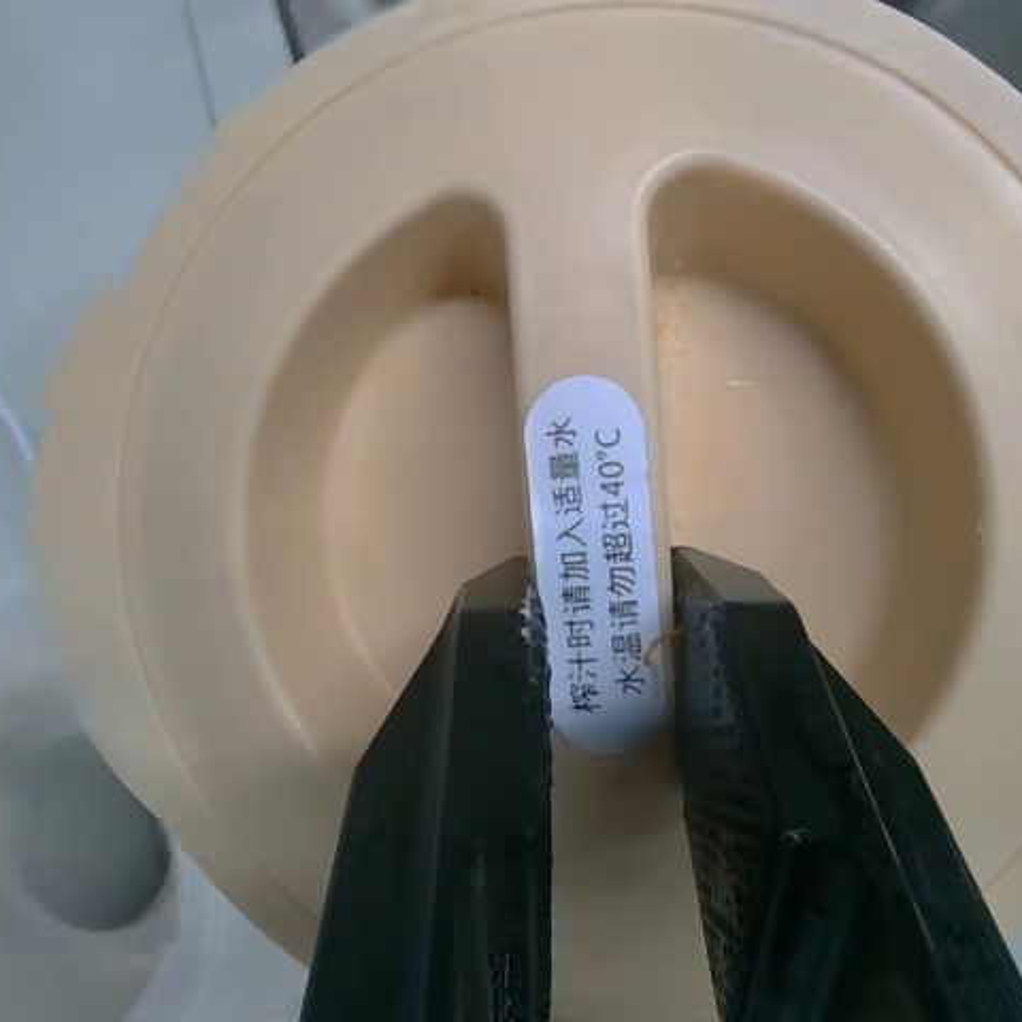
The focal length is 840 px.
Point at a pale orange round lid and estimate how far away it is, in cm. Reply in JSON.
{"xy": [901, 350], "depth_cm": 9.8}
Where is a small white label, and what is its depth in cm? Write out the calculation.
Position in the image: (586, 426)
Opposite edges: (580, 377), (611, 750)
Span in the image = √((611 - 580)² + (750 - 377)²) = 374 px
True span ≈ 4.1 cm
Depth = focal length · true span / span in the image = 840 · 4.1 / 374 = 9.2 cm
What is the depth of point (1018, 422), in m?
0.093
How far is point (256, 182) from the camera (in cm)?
10.7
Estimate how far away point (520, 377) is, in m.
0.093
